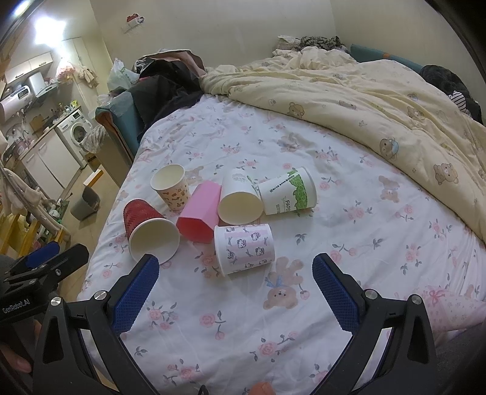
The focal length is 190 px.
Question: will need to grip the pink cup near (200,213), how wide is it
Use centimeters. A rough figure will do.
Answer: Close to 5 centimeters.

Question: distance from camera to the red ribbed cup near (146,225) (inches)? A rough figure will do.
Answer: 10 inches from the camera.

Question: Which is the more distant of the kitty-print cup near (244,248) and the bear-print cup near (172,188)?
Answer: It would be the bear-print cup.

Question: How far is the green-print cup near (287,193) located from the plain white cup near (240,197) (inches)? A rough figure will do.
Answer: Straight line: 3 inches.

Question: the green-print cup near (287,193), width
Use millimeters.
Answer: Something like 57 millimeters.

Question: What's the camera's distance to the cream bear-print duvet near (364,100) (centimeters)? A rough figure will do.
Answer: It's roughly 40 centimeters from the lens.

